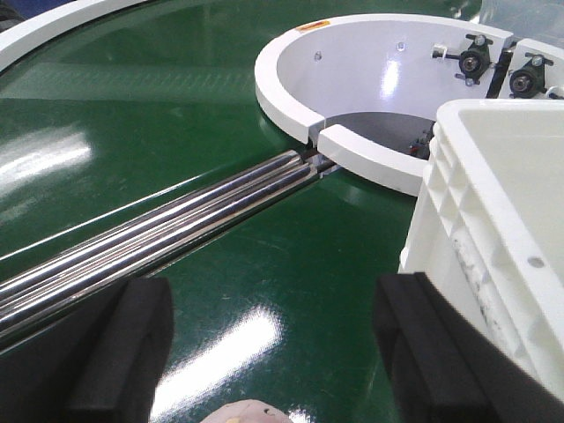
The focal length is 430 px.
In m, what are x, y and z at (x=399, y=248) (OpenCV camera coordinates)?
(0.144, 0.063, 0.495)

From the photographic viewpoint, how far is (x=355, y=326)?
0.418 meters

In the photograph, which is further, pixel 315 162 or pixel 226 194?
pixel 315 162

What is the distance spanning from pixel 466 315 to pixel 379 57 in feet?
2.744

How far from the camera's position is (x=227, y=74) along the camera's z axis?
841 millimetres

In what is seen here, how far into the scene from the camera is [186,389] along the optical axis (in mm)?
373

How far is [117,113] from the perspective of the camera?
2.370 feet

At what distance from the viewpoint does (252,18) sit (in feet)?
3.552

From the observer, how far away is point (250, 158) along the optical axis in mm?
627

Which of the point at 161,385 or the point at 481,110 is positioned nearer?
the point at 481,110

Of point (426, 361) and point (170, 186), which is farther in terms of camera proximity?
point (170, 186)

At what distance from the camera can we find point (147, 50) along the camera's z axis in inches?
36.69

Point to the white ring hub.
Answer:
(370, 78)

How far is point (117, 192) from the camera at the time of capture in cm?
56.8

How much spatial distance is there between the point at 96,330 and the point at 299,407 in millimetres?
313

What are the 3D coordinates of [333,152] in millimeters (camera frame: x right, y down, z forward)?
(85, -55, 601)
